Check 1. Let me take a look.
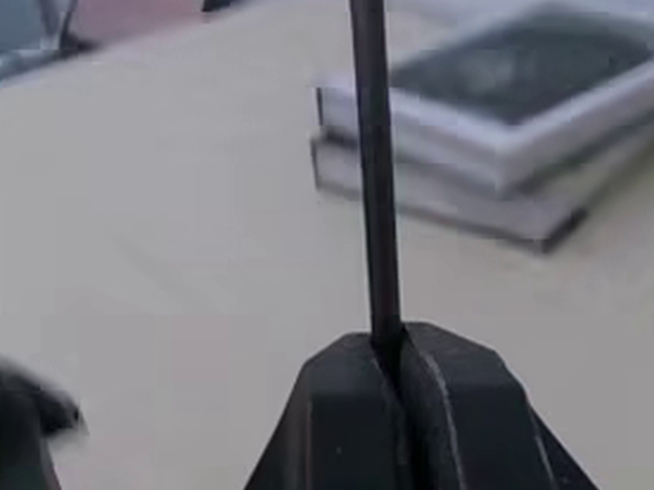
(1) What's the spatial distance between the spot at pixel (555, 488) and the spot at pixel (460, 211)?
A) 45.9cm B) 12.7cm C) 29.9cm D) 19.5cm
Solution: A
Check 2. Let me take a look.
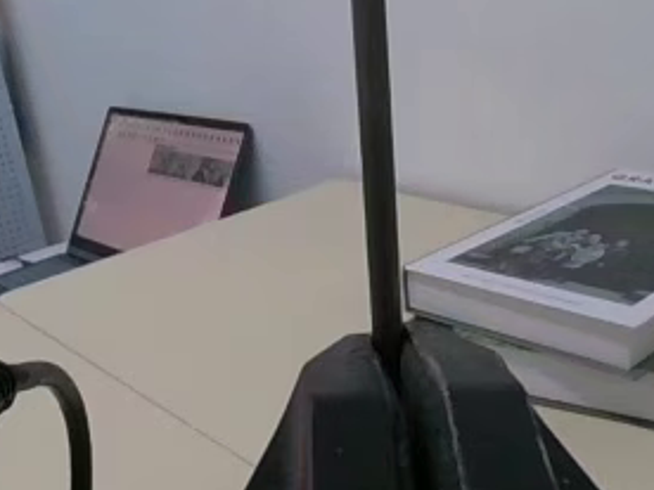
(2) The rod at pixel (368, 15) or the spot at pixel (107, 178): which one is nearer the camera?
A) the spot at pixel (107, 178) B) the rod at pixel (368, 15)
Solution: B
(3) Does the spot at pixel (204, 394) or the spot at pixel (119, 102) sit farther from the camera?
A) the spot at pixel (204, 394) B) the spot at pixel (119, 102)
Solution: B
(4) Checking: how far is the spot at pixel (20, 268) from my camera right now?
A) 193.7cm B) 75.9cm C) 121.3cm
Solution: C
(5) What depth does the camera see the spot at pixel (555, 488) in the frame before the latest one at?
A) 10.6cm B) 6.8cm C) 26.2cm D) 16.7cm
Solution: B
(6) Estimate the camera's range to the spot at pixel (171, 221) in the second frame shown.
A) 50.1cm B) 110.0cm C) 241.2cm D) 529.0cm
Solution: B
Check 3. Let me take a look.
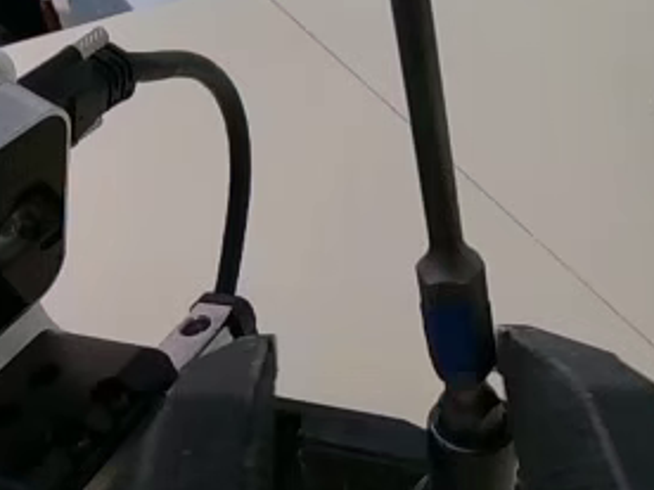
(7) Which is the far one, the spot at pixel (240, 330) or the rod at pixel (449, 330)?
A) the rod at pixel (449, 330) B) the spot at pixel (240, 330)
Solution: B
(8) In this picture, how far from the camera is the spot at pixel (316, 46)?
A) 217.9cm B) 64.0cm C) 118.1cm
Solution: B
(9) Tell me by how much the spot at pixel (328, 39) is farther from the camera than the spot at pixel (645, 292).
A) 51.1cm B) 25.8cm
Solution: B
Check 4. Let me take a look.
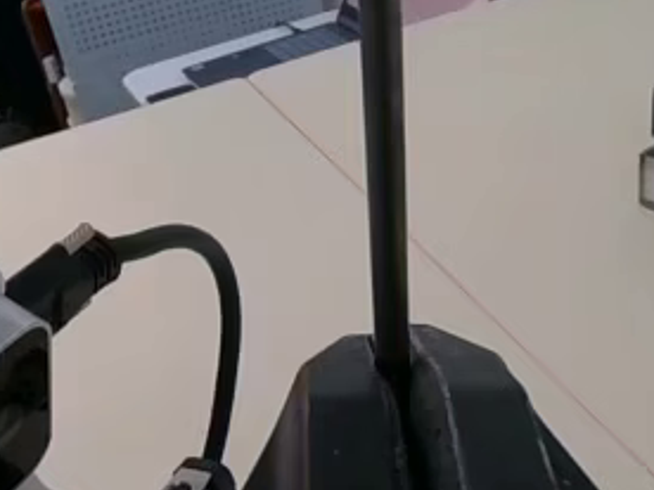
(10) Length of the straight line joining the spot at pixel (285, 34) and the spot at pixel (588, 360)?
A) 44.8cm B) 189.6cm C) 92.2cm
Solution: C
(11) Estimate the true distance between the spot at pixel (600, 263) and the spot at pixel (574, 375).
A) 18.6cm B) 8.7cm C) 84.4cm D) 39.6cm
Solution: B
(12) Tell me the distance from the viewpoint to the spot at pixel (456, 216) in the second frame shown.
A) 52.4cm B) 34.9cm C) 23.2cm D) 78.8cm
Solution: D
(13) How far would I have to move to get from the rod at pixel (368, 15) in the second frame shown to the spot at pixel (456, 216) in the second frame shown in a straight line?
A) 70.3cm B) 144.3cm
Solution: A
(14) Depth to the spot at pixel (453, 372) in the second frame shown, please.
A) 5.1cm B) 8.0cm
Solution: B
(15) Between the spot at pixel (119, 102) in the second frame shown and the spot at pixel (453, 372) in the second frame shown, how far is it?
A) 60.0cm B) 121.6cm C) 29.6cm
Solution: B
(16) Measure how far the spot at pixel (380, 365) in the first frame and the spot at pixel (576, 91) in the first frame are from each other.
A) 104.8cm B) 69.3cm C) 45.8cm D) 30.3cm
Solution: C
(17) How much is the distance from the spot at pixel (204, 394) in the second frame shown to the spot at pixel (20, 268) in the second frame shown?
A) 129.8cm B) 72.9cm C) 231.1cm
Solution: B
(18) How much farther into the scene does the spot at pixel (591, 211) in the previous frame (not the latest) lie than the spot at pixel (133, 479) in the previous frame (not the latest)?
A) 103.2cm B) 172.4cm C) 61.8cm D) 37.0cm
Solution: D
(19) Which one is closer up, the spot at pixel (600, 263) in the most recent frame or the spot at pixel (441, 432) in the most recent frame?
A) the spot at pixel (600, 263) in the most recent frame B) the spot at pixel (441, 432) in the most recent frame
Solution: B
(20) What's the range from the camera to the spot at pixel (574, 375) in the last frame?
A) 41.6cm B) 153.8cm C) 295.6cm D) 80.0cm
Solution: A
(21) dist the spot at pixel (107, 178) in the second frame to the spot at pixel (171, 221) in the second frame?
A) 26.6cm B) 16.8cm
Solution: B
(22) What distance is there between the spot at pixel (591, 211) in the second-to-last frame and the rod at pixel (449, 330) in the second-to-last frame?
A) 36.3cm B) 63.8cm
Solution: A
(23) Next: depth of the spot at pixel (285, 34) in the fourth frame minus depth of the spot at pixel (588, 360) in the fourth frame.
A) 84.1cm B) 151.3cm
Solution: A
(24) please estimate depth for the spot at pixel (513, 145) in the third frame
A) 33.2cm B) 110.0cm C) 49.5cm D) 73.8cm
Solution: C
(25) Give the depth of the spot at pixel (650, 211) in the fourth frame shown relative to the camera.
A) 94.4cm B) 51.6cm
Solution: B
